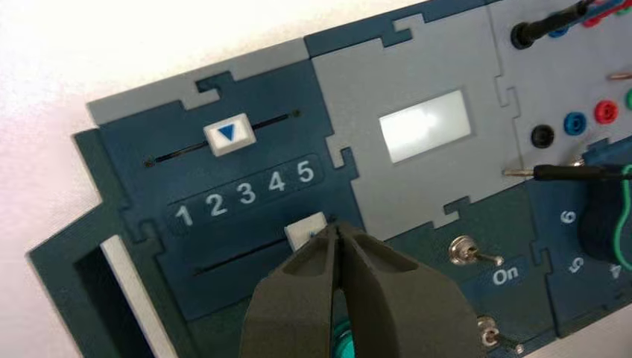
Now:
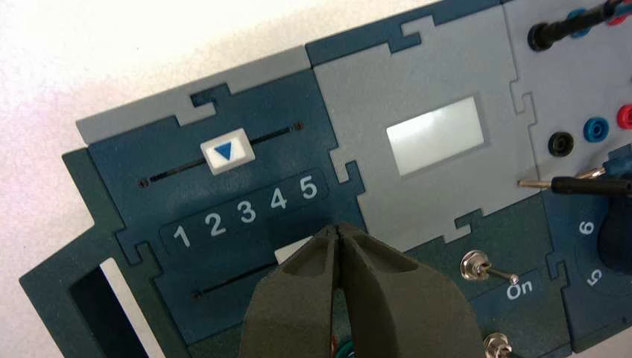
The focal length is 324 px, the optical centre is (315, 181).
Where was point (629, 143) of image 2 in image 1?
[606, 137]
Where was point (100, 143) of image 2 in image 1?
[108, 124]
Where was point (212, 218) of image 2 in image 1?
[213, 198]
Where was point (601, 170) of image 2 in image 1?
[580, 161]
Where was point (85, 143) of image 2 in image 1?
[94, 125]
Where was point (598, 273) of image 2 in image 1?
[579, 260]
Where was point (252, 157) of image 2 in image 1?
[253, 140]
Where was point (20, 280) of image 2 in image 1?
[27, 255]
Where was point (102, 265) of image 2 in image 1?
[107, 241]
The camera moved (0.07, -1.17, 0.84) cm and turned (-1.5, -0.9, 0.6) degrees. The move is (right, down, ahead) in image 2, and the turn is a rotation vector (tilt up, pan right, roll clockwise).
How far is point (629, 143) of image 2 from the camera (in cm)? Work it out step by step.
Match in image 1: (606, 137)
Lens distortion: small
Corrected for the turn = (606, 137) rotated by (1.5, 0.9, -0.6) degrees = (616, 124)
Parallax in y = 124 - 143 = -19 px
Pixels from centre = 124 - 181 = -57 px
Depth = (focal length * move down - pixels from centre * move ahead) / parallax = (324 * (-1.17) - (-57) * 0.84) / (-19) = (-379.08 - (-47.88)) / (-19) = -331.2 / (-19) = 17.4 cm
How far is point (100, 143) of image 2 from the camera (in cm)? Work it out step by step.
Match in image 1: (108, 124)
Lens distortion: small
Corrected for the turn = (108, 124) rotated by (1.5, 0.9, -0.6) degrees = (113, 118)
Parallax in y = 118 - 143 = -25 px
Pixels from centre = 118 - 181 = -63 px
Depth = (focal length * move down - pixels from centre * move ahead) / parallax = (324 * (-1.17) - (-63) * 0.84) / (-25) = (-379.08 - (-52.92)) / (-25) = -326.16 / (-25) = 13.0 cm
